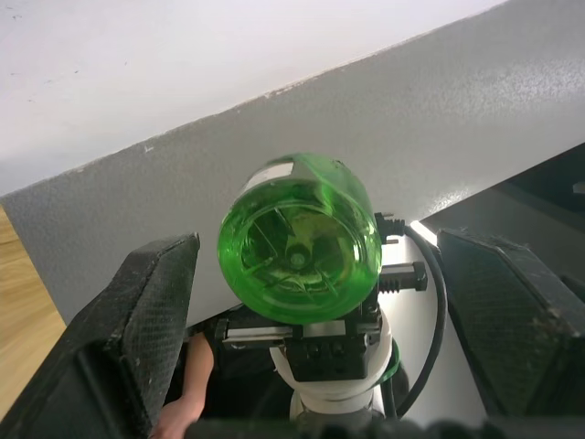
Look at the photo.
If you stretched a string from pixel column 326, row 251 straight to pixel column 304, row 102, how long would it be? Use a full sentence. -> Between pixel column 326, row 251 and pixel column 304, row 102, the distance is 60.1 cm.
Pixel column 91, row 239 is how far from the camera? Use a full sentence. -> Pixel column 91, row 239 lies at roughly 64.9 cm from the camera.
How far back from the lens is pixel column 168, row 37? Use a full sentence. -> The z-distance from the camera to pixel column 168, row 37 is 32.8 cm.
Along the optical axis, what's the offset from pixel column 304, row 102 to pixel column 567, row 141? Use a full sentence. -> The range offset of pixel column 567, row 141 beyond pixel column 304, row 102 is 11.0 cm.
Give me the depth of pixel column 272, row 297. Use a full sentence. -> The distance from the camera to pixel column 272, row 297 comes out to 10.9 cm.
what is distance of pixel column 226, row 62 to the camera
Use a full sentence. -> The z-distance from the camera to pixel column 226, row 62 is 44.8 cm.
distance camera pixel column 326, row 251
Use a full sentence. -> The distance between the lens and pixel column 326, row 251 is 10.1 cm.
